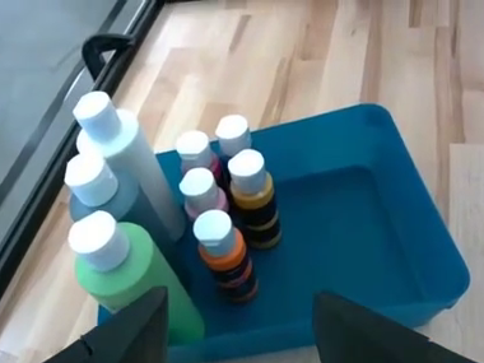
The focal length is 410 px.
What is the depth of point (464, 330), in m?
0.301
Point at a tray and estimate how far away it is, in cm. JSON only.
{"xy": [368, 249], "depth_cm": 35.3}
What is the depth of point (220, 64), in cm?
53.9
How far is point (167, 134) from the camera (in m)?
0.491
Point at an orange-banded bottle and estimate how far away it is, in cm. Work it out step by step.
Pixel: (223, 252)
Opposite edges: (206, 264), (245, 249)
Size in pixels = sqrt((245 - 206)^2 + (264 - 249)^2) = 42 px
Actual size: about 3.0 cm
Distance = focal length * actual size / size in pixels = 410 * 3.0 / 42 = 29.3 cm
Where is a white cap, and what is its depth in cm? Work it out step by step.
Pixel: (96, 240)
Opposite edges: (82, 219), (117, 267)
Size in pixels = sqrt((117 - 82)^2 + (267 - 219)^2) = 59 px
Actual size: about 3.2 cm
Distance = focal length * actual size / size in pixels = 410 * 3.2 / 59 = 22.2 cm
